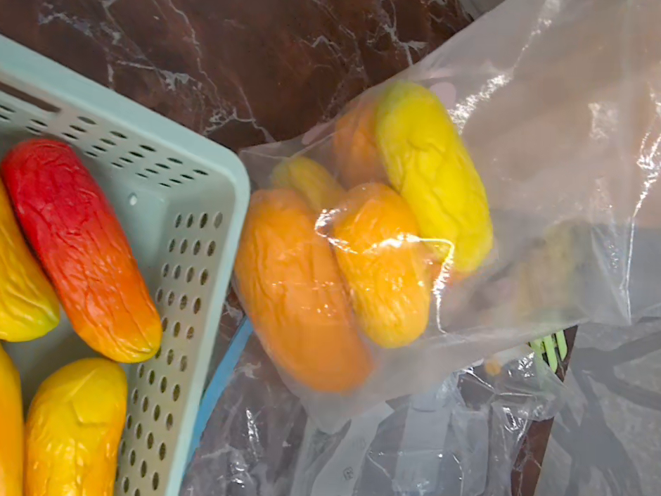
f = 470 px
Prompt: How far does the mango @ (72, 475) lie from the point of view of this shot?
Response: 0.210 m

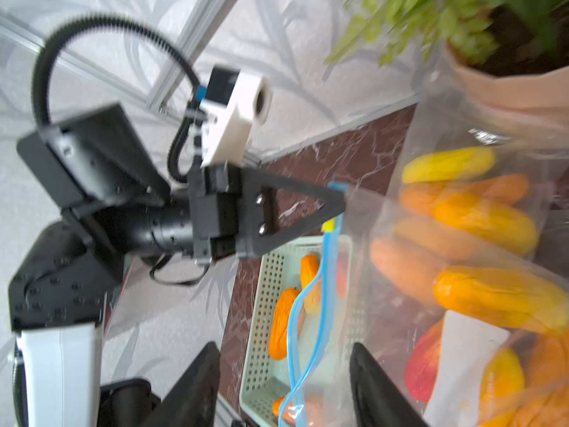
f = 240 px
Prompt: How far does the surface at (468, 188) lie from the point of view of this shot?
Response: 0.320 m

